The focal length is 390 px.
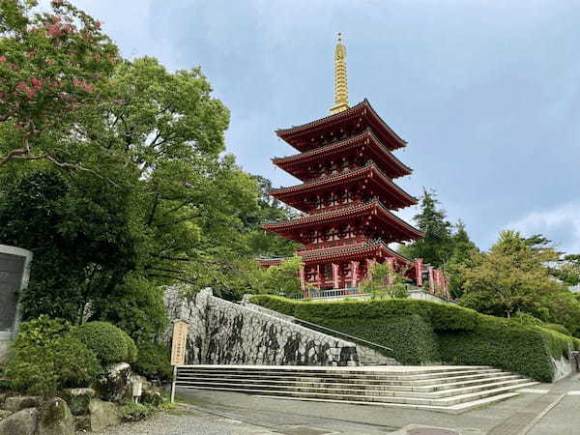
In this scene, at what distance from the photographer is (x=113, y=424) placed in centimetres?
659

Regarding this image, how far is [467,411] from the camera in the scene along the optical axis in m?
9.13

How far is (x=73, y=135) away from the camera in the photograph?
8305 mm

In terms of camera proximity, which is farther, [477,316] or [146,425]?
[477,316]

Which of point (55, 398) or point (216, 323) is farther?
point (216, 323)

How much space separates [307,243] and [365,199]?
17.1 ft

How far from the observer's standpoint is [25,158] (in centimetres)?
688

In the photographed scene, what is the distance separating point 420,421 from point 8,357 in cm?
777

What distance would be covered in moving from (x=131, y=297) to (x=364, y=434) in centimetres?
639

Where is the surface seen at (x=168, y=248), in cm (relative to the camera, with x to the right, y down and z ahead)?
(-340, 88, 1081)

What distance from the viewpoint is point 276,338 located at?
56.3 feet

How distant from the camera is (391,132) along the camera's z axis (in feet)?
99.5

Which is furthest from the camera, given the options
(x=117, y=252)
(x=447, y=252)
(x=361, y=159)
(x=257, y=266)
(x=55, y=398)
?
(x=447, y=252)

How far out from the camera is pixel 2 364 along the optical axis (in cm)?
656

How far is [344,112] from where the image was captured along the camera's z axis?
27.5 metres

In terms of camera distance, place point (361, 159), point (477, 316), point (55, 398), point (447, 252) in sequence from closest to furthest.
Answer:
1. point (55, 398)
2. point (477, 316)
3. point (361, 159)
4. point (447, 252)

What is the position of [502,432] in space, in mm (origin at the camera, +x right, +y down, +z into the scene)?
(3772, 3824, 6867)

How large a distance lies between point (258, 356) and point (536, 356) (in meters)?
12.0

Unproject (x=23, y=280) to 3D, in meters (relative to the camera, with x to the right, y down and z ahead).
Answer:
(-5.32, 1.27, 7.72)

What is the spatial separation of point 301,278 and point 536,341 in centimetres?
1298

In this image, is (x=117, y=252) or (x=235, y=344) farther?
(x=235, y=344)

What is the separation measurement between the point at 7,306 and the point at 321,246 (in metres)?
20.8

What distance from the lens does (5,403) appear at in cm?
580
